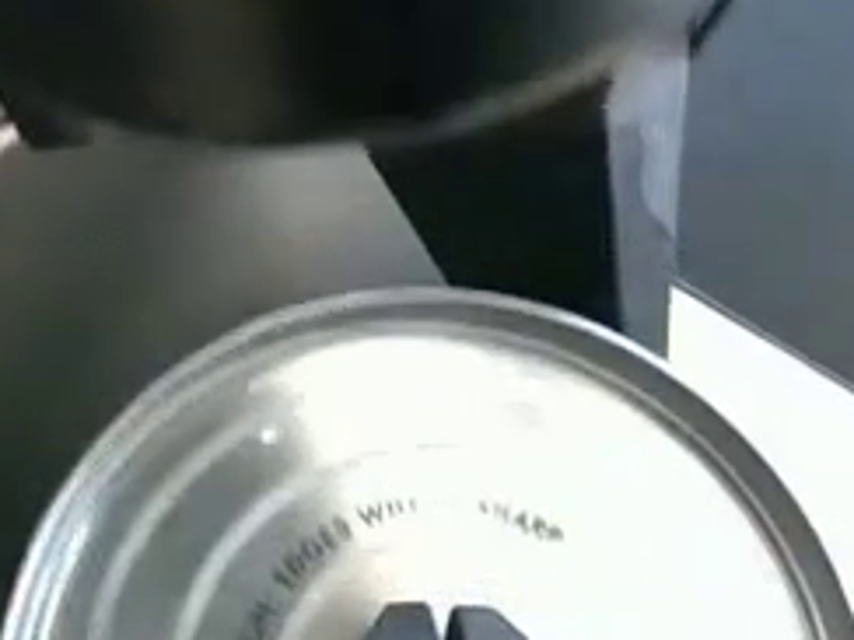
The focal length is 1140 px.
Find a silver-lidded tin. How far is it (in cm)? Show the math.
Position in the image: (418, 445)
Edge pixels: (8, 612), (822, 560)
Size in the image = √((822 − 8)² + (612 − 560)²) = 816 px
Actual size ≈ 8.5 cm
Depth = focal length × actual size / size in the image = 1140 × 8.5 / 816 = 11.9 cm
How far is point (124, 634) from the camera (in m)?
0.112
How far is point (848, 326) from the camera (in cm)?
20.2
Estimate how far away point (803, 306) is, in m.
0.202
